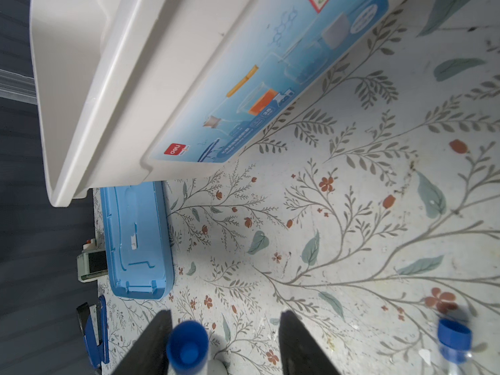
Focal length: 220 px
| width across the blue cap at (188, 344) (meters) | 0.014 |
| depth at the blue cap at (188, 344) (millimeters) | 79 |
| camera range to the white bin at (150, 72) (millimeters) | 116 |
